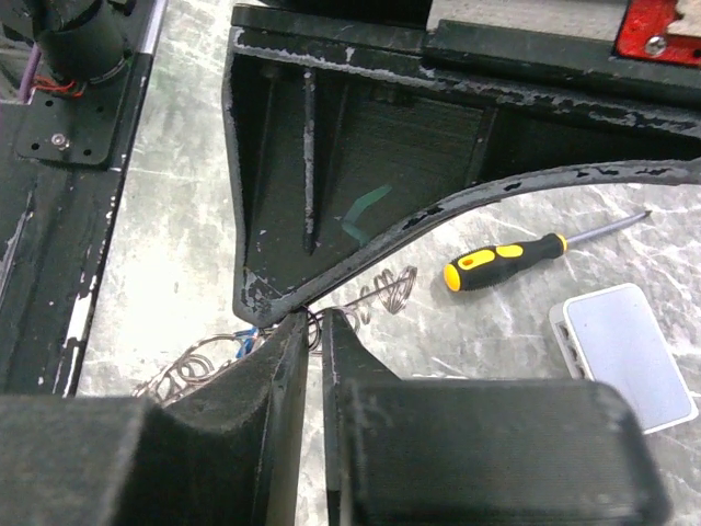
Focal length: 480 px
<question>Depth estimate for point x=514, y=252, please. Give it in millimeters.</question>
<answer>~363 mm</answer>
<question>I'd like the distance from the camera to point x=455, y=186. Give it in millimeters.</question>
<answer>~107 mm</answer>
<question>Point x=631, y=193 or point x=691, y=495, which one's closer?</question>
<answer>point x=691, y=495</answer>
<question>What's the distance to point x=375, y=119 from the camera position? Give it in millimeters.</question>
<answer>~112 mm</answer>
